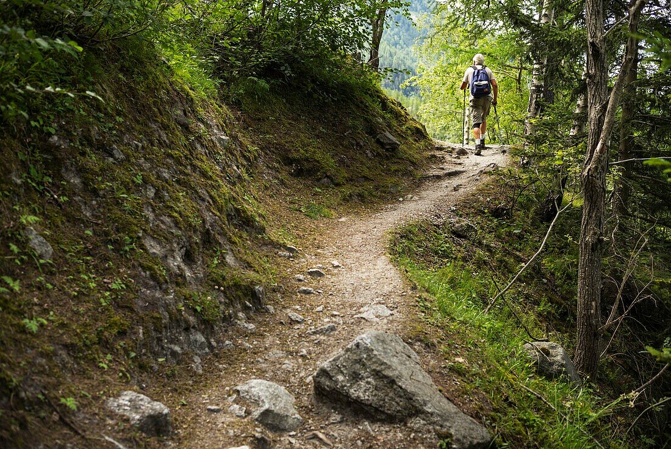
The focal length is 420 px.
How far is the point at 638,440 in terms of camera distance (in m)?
6.74

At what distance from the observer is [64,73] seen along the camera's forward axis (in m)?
4.23

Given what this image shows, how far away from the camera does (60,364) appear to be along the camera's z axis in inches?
116

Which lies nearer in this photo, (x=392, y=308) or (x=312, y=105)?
(x=392, y=308)

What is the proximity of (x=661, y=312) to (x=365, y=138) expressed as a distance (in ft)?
25.7

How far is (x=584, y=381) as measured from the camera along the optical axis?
245 inches

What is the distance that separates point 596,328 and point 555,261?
99.7 inches

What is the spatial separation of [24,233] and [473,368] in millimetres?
4485

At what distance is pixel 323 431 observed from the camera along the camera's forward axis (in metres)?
3.71

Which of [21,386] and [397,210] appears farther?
[397,210]

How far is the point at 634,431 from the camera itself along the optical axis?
22.7ft

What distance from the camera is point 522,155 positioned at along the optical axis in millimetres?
9195

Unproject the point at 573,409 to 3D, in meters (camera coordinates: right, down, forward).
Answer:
(2.84, 2.21, 5.04)

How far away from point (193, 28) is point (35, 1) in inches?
181

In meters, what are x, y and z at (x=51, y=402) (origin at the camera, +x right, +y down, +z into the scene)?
(-1.80, 1.13, 2.67)

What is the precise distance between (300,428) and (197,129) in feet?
15.3

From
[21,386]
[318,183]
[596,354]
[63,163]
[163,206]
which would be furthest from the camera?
[318,183]

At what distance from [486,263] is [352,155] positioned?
4.34 metres

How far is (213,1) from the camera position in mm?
7355

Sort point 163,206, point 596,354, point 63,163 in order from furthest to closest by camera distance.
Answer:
point 596,354, point 163,206, point 63,163

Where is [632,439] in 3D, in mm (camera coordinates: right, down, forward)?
(4667, 3370, 6617)

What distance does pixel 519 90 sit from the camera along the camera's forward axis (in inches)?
796

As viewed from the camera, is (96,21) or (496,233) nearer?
(96,21)
